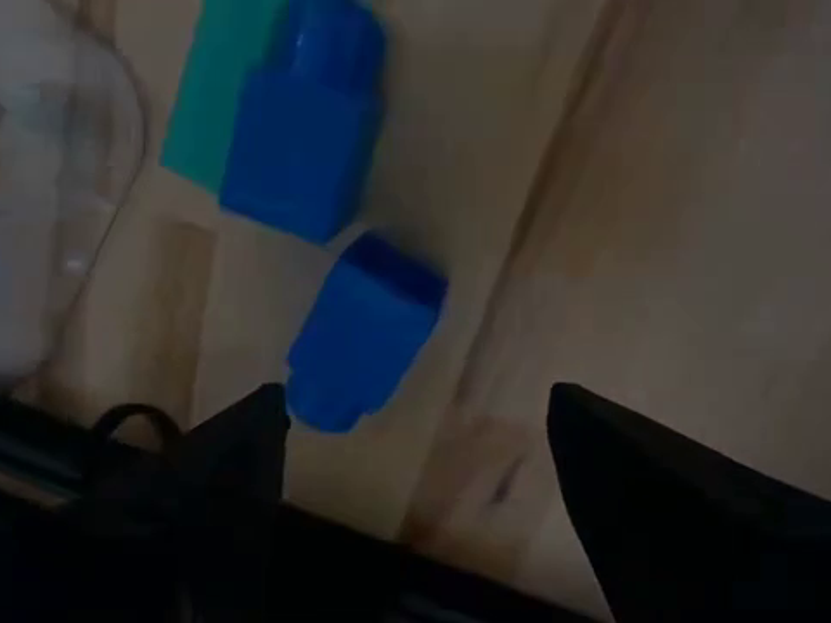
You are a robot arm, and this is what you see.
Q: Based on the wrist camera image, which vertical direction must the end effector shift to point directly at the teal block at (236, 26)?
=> up
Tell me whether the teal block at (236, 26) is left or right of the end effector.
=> left
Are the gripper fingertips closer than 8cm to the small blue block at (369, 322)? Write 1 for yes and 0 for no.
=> 1
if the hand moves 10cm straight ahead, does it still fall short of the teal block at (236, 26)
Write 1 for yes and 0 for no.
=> 0
